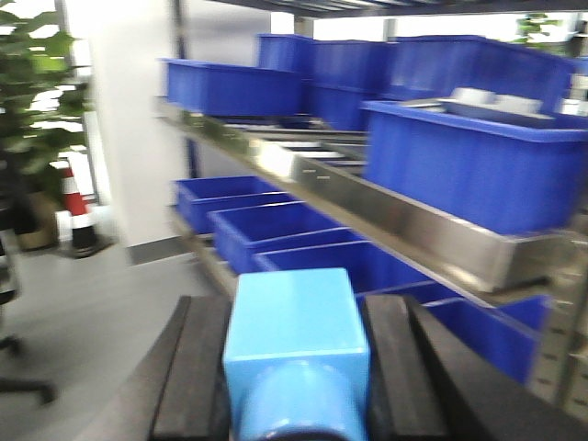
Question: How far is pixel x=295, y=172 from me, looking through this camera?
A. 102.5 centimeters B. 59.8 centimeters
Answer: A

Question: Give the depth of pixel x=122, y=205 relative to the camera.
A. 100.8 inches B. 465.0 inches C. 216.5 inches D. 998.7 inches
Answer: A

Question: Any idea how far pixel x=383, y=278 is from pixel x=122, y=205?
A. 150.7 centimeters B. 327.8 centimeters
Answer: A

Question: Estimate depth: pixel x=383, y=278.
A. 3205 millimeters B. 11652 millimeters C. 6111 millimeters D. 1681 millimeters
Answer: D

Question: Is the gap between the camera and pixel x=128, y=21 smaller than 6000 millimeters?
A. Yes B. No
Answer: A

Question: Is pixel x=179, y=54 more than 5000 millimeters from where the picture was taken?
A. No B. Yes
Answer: A

